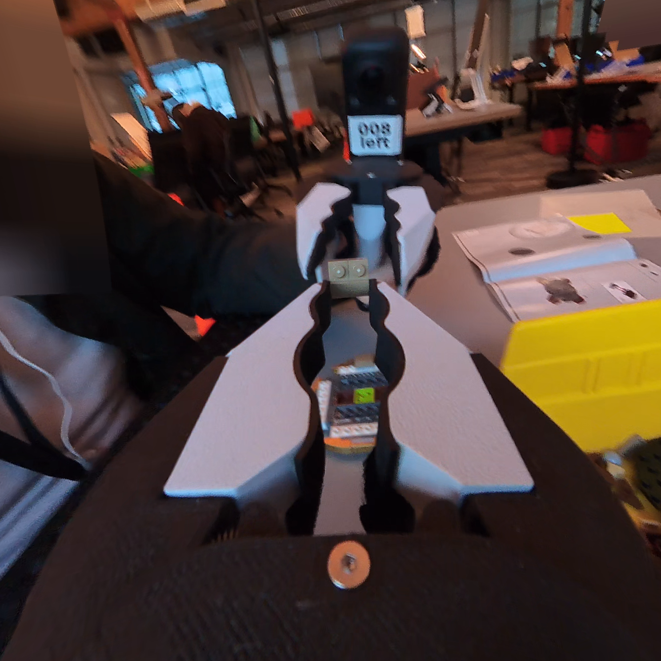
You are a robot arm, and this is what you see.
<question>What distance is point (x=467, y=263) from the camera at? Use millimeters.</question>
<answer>About 476 mm.</answer>
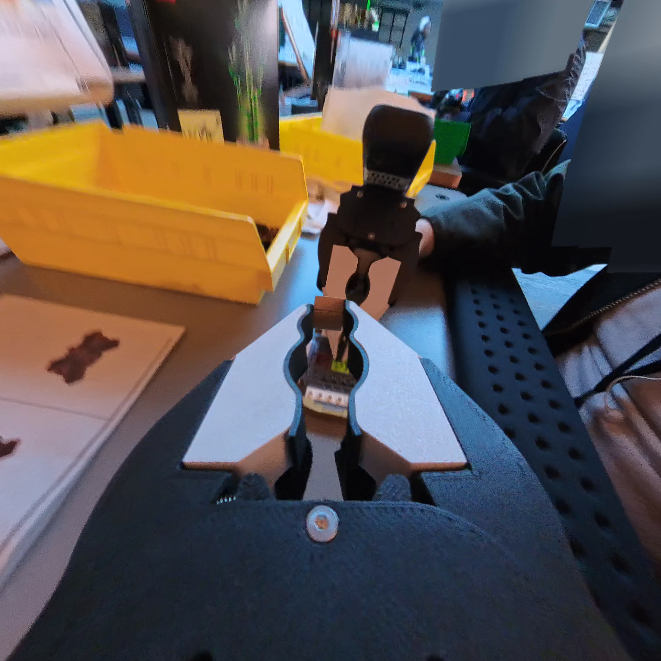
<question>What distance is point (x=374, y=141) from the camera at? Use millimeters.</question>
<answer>About 177 mm.</answer>
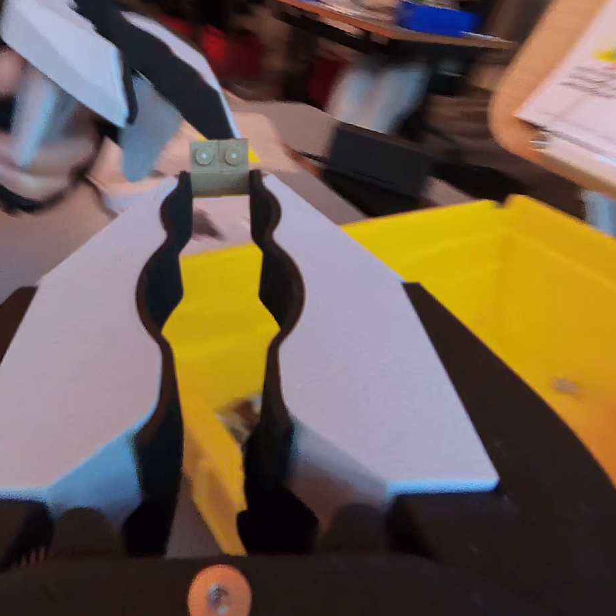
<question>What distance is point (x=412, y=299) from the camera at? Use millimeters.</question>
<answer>About 96 mm.</answer>
